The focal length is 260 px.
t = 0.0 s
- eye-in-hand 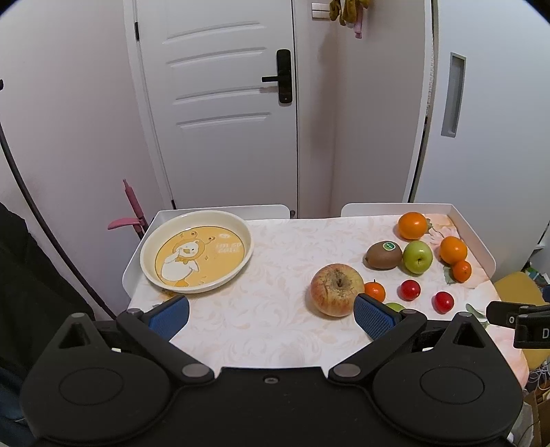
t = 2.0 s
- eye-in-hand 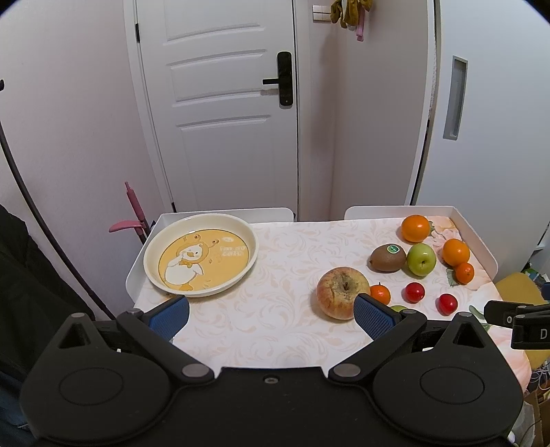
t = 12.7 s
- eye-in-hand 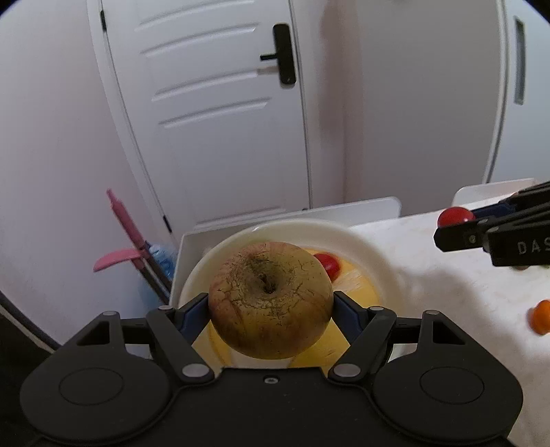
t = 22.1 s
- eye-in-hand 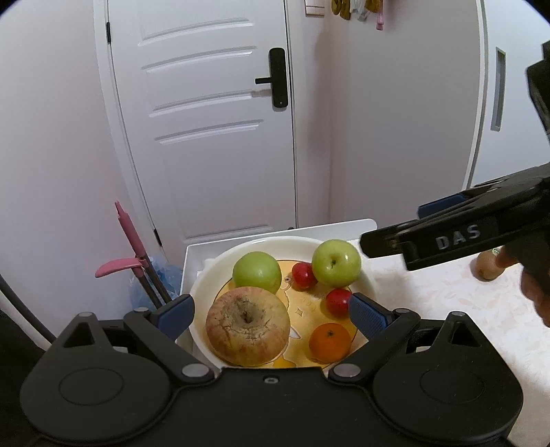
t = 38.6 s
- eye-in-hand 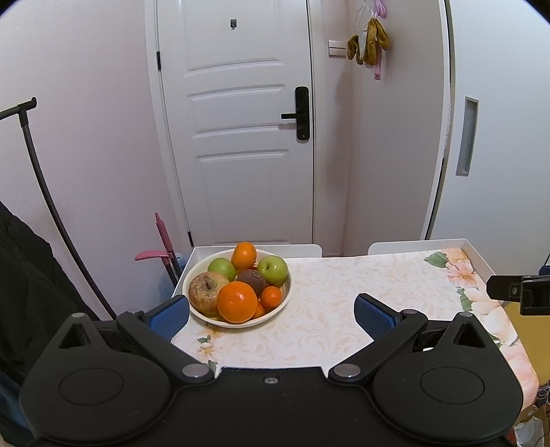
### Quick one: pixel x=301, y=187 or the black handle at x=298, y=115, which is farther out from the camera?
pixel x=301, y=187

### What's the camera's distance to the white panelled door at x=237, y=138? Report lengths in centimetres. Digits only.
125.3

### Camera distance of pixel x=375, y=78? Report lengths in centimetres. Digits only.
67.1

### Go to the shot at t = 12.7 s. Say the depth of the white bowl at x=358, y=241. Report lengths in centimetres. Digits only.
25.8

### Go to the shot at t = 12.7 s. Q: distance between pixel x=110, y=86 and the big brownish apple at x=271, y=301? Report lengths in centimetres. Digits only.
117.5

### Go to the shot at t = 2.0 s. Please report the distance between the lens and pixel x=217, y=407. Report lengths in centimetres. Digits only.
4.8

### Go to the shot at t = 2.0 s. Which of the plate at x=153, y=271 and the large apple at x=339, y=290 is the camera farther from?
plate

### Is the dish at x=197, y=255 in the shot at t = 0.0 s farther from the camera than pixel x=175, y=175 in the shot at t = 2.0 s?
No

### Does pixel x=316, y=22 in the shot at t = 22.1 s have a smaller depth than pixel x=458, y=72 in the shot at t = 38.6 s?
No

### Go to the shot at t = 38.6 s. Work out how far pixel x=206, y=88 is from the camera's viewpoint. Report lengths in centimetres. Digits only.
111.1

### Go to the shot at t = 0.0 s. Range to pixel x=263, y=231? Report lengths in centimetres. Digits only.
49.6

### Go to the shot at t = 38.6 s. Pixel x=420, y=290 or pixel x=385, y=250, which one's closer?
pixel x=420, y=290

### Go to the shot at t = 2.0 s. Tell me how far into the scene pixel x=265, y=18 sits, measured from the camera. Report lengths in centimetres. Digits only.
86.2

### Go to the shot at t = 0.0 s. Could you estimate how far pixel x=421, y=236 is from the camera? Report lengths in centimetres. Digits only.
46.3

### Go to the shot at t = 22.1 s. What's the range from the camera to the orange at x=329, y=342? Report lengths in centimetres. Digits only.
21.0

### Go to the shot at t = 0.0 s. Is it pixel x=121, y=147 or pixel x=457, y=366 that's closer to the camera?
pixel x=457, y=366

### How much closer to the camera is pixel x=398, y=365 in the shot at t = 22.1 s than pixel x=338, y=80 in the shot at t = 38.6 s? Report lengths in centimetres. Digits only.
100.6

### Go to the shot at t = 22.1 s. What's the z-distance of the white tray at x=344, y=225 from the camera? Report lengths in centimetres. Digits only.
35.6

